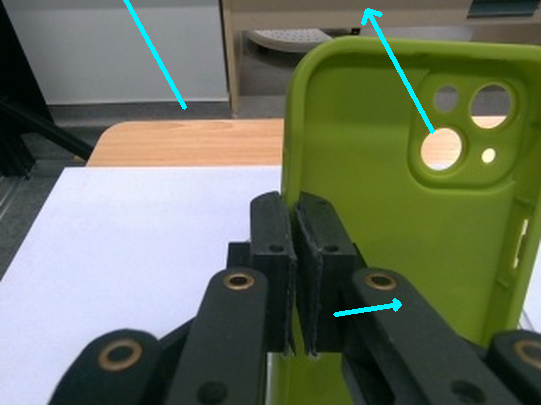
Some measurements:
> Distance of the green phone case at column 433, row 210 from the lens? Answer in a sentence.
Along the camera's viewing axis, the green phone case at column 433, row 210 is 4.1 inches out.
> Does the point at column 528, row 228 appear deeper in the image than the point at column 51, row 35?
No.
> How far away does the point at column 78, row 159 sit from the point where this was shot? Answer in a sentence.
Looking through the camera, the point at column 78, row 159 is about 50.7 inches away.
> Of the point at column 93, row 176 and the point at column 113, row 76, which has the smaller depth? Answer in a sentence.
From the camera's viewpoint, the closer of the point at column 93, row 176 and the point at column 113, row 76 is the point at column 93, row 176.
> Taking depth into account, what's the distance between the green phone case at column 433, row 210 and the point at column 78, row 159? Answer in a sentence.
The green phone case at column 433, row 210 and the point at column 78, row 159 sit about 55.3 inches from each other.
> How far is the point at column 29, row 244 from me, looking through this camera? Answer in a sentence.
In camera coordinates, the point at column 29, row 244 has a depth of 9.4 inches.
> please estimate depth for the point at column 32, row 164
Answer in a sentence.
The depth of the point at column 32, row 164 is 50.3 inches.
